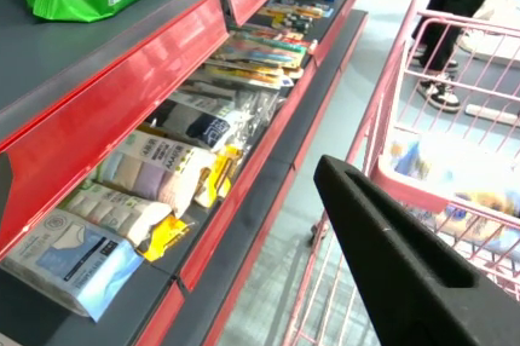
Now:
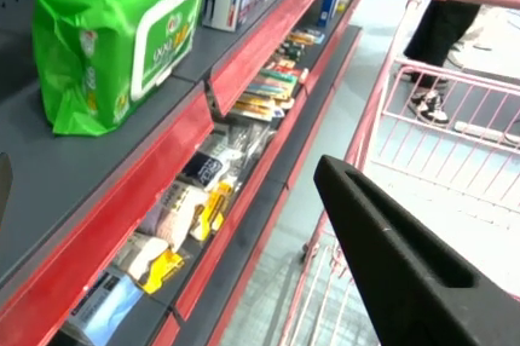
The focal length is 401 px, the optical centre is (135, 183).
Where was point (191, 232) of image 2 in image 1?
[196, 198]
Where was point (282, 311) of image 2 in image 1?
[290, 294]
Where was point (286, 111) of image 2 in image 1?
[294, 81]
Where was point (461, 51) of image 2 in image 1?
[470, 36]
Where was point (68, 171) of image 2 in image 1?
[50, 50]
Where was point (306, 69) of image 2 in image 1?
[315, 40]
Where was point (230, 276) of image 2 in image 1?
[235, 257]
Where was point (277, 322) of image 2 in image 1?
[285, 305]
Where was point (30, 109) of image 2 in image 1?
[11, 2]
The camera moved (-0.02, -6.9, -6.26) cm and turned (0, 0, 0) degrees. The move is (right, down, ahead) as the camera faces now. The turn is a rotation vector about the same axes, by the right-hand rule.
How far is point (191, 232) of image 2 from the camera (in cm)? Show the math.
In image 1: (196, 198)
Lens distortion: small
With the camera's turn undone = (196, 198) rotated by (0, 0, 0) degrees = (196, 198)
Parallax in y = 198 - 232 = -34 px
Pixels from centre = 198 - 183 = 15 px
Depth = (focal length * move down - pixels from centre * move ahead) / parallax = (401 * (-6.9) - 15 * (-6.26)) / (-34) = (-2766.9 - (-93.9)) / (-34) = -2673 / (-34) = 78.6 cm
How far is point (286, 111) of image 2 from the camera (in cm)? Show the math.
In image 1: (294, 81)
Lens distortion: small
With the camera's turn undone = (294, 81) rotated by (0, 0, 0) degrees = (294, 81)
Parallax in y = 81 - 111 = -30 px
Pixels from centre = 81 - 183 = -102 px
Depth = (focal length * move down - pixels from centre * move ahead) / parallax = (401 * (-6.9) - (-102) * (-6.26)) / (-30) = (-2766.9 - 638.52) / (-30) = -3405.42 / (-30) = 113.5 cm
